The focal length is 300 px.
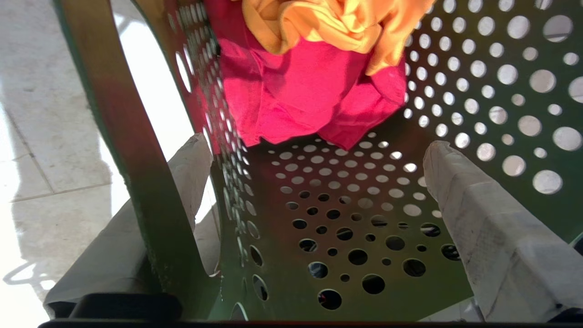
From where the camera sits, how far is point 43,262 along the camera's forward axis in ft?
1.45

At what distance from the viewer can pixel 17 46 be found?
0.31 metres

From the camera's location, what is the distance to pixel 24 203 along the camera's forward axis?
39.1 centimetres

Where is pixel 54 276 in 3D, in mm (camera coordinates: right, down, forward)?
(-370, 173, 460)

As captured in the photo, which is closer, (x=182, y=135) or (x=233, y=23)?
(x=233, y=23)

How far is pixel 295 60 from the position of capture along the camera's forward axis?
0.29 m

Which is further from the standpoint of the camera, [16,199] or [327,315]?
[16,199]

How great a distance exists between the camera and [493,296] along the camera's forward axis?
7.4 centimetres

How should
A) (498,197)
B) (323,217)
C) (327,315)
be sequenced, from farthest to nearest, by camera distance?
(323,217), (327,315), (498,197)

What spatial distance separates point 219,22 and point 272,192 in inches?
7.00

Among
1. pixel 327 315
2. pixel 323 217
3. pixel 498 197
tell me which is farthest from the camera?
pixel 323 217

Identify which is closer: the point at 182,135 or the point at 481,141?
the point at 481,141

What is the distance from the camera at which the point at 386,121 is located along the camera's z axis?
383 millimetres

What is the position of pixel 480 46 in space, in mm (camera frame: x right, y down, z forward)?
(163, -103, 252)

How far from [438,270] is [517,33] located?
0.19m

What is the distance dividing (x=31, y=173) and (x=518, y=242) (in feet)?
1.61

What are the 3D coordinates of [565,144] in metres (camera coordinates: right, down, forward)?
(0.196, -0.016, 0.209)

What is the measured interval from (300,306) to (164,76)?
12.24 inches

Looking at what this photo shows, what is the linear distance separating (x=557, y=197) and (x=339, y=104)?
21.1 cm

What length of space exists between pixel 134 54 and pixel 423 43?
325 mm

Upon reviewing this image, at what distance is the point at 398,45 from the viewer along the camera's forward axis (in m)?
0.27

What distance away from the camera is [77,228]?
432 mm

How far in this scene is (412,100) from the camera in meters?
0.35
